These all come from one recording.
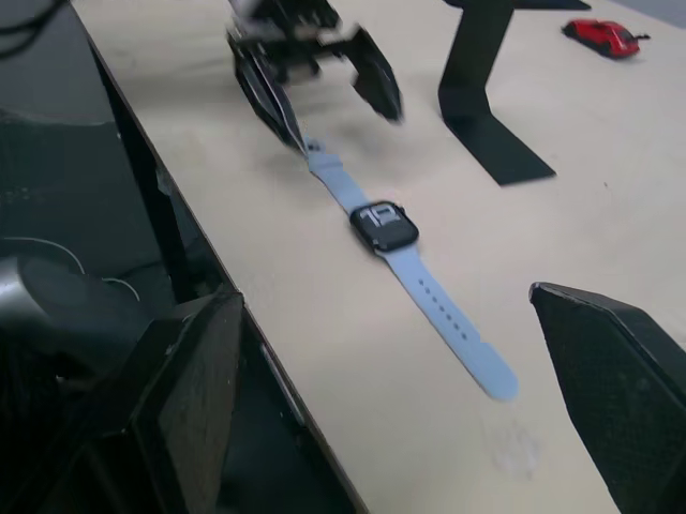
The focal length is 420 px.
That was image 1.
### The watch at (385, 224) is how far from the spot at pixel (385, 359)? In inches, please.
3.4

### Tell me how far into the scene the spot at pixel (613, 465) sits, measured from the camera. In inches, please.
2.8

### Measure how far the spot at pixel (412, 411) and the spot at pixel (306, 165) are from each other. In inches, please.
7.3

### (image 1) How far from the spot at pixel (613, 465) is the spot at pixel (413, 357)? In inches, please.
5.6

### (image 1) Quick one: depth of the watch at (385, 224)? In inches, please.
10.3

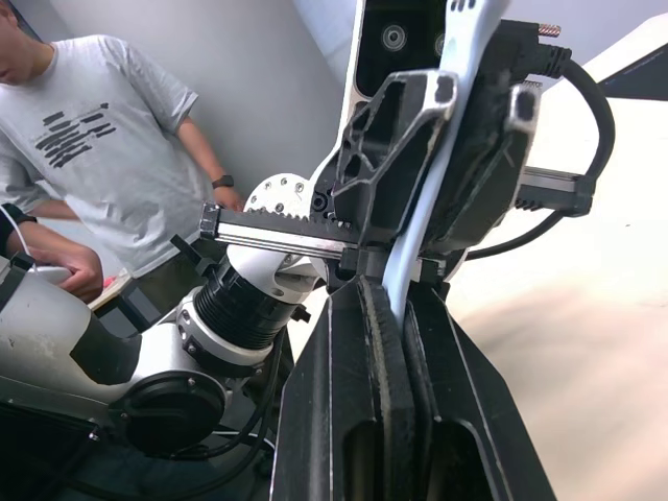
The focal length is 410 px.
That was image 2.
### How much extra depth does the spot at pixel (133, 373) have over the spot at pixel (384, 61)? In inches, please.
4.6

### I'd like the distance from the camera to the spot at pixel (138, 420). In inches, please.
9.7

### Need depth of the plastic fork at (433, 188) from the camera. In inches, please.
2.8

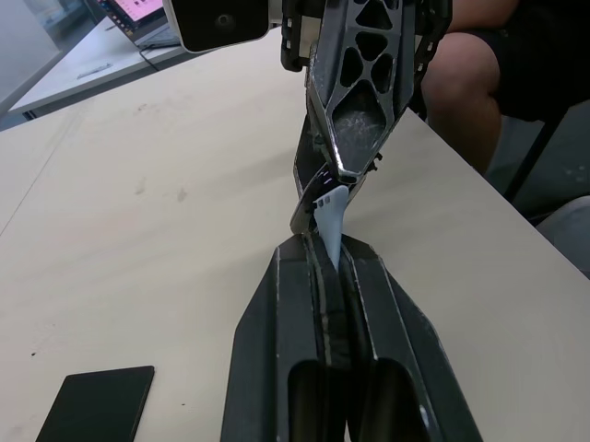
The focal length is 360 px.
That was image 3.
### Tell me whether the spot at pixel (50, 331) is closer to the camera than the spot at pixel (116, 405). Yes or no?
no

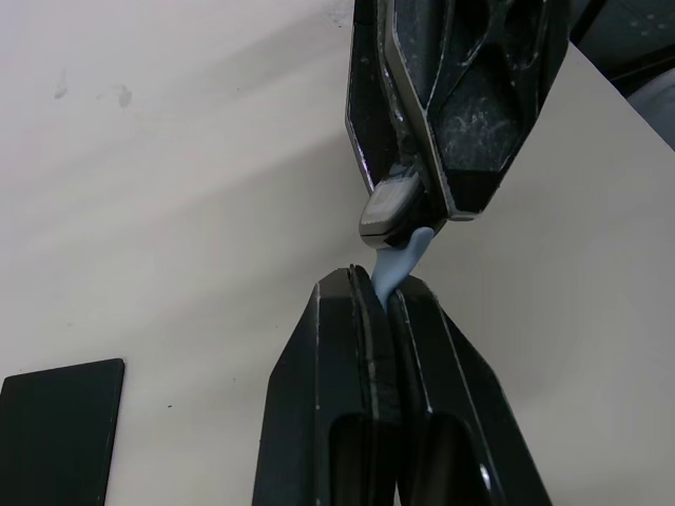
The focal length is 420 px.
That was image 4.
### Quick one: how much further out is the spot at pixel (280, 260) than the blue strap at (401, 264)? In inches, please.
3.3

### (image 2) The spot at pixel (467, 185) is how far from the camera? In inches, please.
2.7

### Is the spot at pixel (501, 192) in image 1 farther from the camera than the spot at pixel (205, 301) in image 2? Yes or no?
yes

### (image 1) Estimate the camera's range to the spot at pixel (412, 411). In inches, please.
7.7

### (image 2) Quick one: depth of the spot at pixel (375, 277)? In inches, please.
3.3

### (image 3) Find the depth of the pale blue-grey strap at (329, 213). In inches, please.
3.1

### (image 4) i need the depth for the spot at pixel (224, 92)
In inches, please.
8.3

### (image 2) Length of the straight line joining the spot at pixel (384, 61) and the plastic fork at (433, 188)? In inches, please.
3.3

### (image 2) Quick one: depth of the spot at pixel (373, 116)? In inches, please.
3.3

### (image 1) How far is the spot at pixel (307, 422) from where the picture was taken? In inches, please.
7.8

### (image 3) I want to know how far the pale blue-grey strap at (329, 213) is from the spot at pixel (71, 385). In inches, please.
7.6

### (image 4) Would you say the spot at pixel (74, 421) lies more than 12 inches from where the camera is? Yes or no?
no

